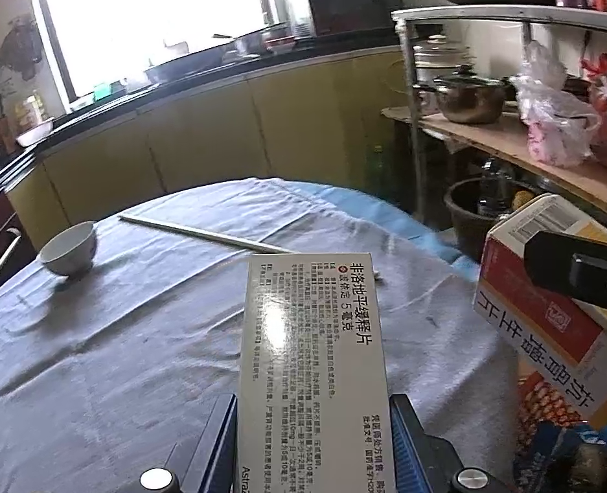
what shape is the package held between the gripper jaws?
it's a flat rectangular box.
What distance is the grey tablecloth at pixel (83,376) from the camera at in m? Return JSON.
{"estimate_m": 0.37}
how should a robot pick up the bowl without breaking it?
grip it gently by the rim and keep it steady, since it could chip or crack if dropped.
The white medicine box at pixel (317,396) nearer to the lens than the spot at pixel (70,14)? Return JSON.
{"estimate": true}
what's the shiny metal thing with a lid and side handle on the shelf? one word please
pot
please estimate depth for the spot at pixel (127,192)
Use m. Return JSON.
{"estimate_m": 1.44}
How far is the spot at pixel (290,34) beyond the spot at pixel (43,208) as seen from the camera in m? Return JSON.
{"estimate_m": 0.44}
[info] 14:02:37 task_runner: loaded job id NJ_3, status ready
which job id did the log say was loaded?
NJ_3
